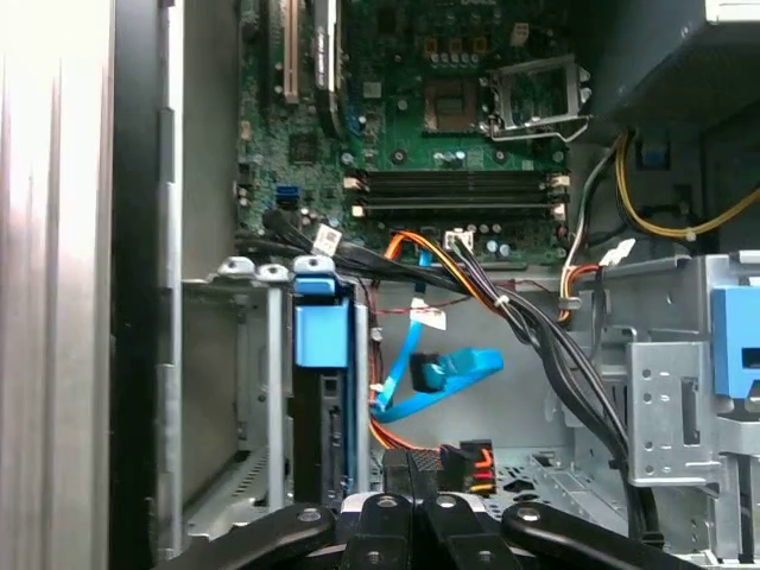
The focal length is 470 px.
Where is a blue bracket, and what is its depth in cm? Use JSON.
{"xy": [734, 303], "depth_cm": 19.1}
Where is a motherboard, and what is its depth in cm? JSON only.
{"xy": [420, 115], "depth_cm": 35.0}
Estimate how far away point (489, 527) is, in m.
0.105
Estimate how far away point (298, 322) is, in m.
0.204
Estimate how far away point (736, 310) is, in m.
0.190
